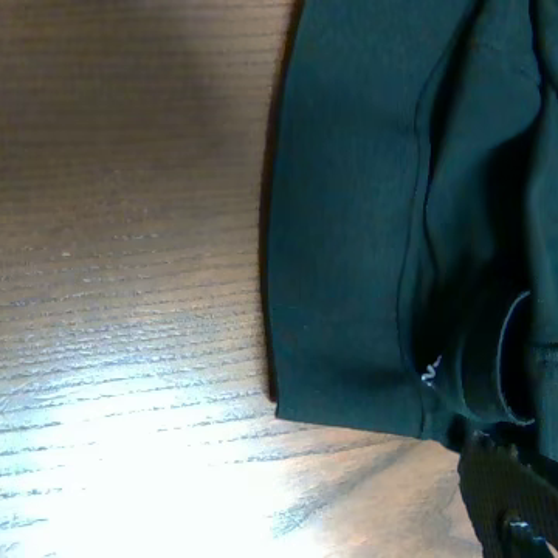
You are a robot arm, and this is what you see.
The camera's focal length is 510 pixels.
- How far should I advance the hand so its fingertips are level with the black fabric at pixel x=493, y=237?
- 4.8 inches
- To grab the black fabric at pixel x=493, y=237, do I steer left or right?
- right
